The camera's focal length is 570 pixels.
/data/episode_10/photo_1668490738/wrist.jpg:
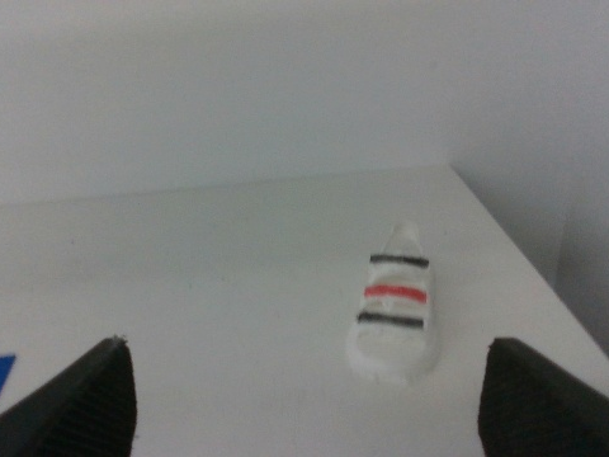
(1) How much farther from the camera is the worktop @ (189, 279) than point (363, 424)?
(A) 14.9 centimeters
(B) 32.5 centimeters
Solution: (A) 14.9 centimeters
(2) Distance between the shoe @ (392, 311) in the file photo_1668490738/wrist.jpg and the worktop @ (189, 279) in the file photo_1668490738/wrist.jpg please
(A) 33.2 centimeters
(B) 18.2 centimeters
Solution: (B) 18.2 centimeters
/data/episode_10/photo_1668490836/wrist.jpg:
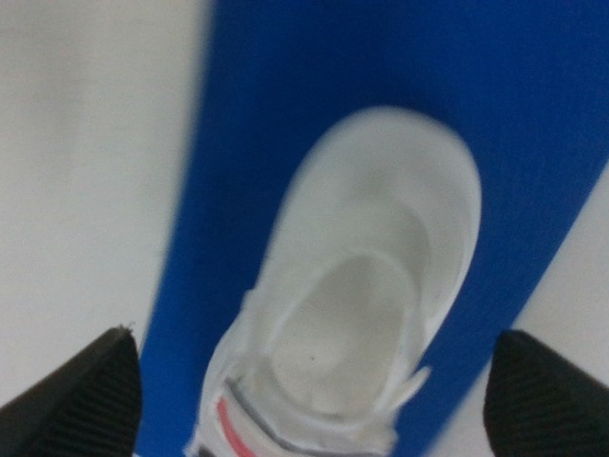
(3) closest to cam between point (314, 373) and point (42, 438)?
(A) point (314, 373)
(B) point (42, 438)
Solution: (B) point (42, 438)
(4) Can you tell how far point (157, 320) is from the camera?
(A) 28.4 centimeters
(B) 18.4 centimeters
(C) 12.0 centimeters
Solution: (B) 18.4 centimeters
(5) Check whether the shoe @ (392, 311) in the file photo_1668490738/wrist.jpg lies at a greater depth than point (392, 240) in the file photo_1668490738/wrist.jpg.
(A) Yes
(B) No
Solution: (B) No
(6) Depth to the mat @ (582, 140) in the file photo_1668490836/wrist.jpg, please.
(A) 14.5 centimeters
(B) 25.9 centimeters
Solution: (A) 14.5 centimeters
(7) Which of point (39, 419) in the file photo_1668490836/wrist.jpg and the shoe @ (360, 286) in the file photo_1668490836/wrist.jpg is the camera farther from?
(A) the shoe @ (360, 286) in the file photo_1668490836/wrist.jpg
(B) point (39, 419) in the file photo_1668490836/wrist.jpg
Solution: (A) the shoe @ (360, 286) in the file photo_1668490836/wrist.jpg
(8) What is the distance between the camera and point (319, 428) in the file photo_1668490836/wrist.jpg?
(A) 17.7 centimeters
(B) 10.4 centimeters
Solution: (A) 17.7 centimeters
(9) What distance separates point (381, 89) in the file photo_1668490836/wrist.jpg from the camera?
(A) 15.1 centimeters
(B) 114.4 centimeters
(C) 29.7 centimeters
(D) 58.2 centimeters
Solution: (A) 15.1 centimeters
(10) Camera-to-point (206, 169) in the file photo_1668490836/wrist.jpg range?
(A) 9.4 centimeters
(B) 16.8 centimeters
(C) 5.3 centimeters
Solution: (B) 16.8 centimeters
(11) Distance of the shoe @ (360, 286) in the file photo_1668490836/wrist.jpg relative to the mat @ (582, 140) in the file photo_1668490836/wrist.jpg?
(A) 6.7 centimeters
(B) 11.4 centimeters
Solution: (A) 6.7 centimeters
